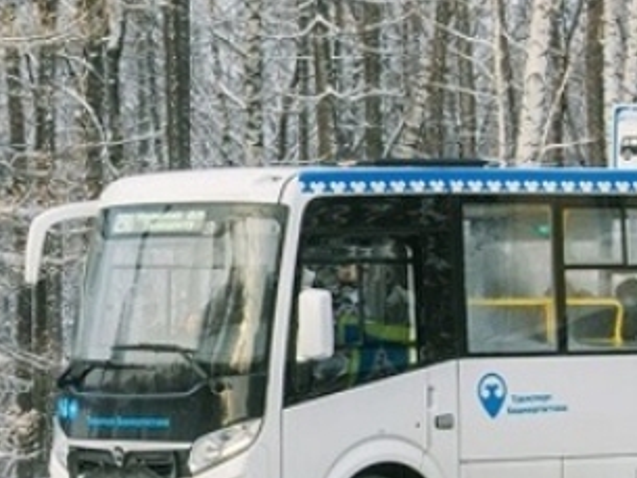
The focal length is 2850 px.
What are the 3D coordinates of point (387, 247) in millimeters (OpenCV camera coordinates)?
(457, 56, 18919)

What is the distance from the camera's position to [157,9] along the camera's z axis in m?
46.3

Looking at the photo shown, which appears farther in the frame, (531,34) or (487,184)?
(531,34)

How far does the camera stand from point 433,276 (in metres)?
19.0

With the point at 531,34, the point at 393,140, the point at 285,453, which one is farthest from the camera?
the point at 393,140

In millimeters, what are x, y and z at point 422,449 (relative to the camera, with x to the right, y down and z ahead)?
(691, 1395, 18815)

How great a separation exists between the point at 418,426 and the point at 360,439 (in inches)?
19.1

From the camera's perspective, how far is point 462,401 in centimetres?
1904

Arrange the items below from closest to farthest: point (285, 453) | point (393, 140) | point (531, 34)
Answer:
1. point (285, 453)
2. point (531, 34)
3. point (393, 140)

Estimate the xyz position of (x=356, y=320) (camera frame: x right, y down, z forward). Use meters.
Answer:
(0.25, 0.54, 18.74)

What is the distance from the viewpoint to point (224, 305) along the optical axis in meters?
18.5

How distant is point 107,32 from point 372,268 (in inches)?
953

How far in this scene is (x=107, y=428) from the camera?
18.7m

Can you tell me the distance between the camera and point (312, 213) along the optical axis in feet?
61.0

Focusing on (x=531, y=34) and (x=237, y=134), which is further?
(x=237, y=134)

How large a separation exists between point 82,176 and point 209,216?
86.4 ft

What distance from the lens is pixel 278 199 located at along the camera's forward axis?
1854cm

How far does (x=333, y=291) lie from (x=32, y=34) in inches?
891

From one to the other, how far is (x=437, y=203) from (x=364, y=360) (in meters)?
1.24

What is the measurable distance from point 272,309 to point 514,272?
2010 millimetres

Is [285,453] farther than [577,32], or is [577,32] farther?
[577,32]

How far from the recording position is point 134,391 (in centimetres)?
1855

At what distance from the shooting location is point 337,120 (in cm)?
5220
